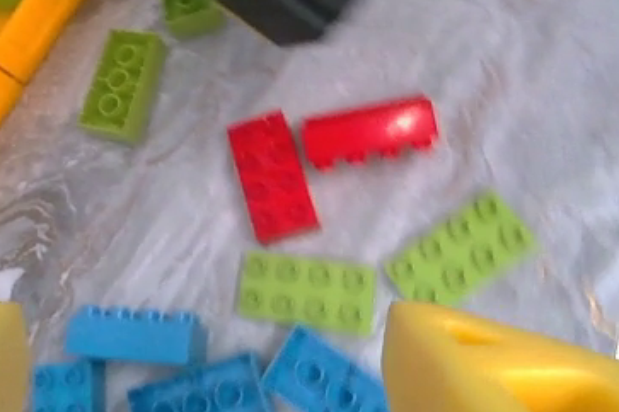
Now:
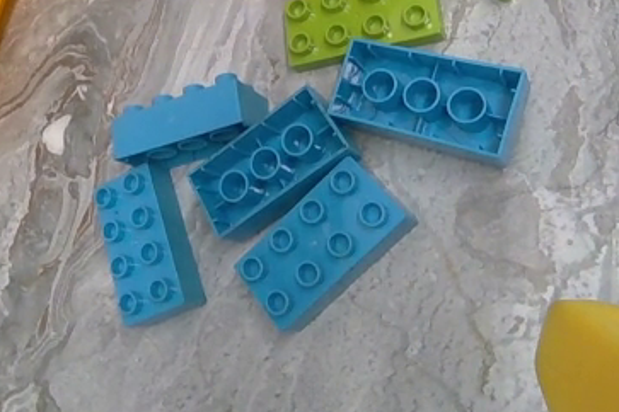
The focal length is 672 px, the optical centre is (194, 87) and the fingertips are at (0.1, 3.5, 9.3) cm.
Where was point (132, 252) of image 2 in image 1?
out of view
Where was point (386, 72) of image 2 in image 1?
[317, 363]
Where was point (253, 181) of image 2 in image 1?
out of view
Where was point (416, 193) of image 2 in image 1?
out of view
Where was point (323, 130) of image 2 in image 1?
[252, 393]
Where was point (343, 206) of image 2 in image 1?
out of view
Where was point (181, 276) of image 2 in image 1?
out of view
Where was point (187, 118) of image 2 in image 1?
[140, 343]
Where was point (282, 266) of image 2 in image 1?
out of view
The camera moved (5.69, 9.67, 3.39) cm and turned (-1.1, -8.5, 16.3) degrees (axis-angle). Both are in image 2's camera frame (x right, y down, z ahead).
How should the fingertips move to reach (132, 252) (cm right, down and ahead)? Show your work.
Match in image 1: out of view, so can't triangulate
Estimated depth ~ 28.8 cm
Right of the camera = (x - centre x) * depth / focal length = (132 - 194) * 28.8 / 672 = -2.7 cm
Down from the camera = (y - centre y) * depth / focal length = (252 - 87) * 28.8 / 672 = 7.1 cm
Offset = (right, down, depth) - fingertips = (-2.7, 7.1, 28.8) - (0.1, 3.5, 9.3) = (-2.8, 3.6, 19.5) cm
Would closing now pinch that exact spot? no
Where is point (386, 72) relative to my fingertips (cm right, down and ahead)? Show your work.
Match in image 1: (317, 363)
Lens distortion: small
Without the rotation = (317, 363) rotated by (1.1, 8.5, -16.3) degrees = (496, 299)
Shift in y = 299 - 72 = 227 px
Pixels from centre = 299 - 87 = 212 px
Depth = (focal length * move down - pixels from centre * move ahead) / shift = (672 * 9.67 - 212 * 3.39) / 227 = (6498.24 - 718.68) / 227 = 5779.56 / 227 = 25.5 cm
Right of the camera = (x - centre x) * depth / focal length = (386 - 194) * 25.5 / 672 = 7.3 cm
Down from the camera = (y - centre y) * depth / focal length = (72 - 87) * 25.5 / 672 = -0.6 cm
Offset = (right, down, depth) - fingertips = (7.3, -0.6, 25.5) - (0.1, 3.5, 9.3) = (7.2, -4.1, 16.2) cm
Would closing now pinch that exact spot? no
